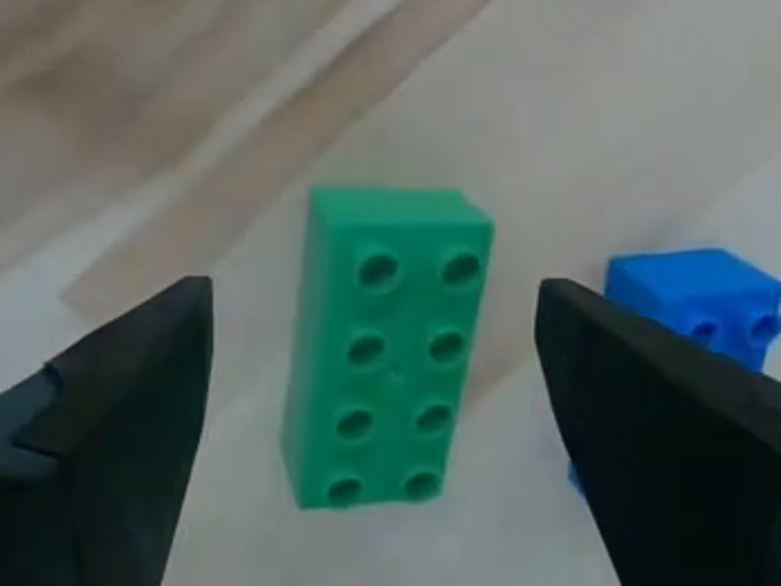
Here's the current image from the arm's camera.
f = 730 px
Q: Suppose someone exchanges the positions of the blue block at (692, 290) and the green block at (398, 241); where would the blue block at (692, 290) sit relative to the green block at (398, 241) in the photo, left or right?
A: left
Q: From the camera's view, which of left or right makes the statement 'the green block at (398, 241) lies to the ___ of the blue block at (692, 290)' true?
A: left
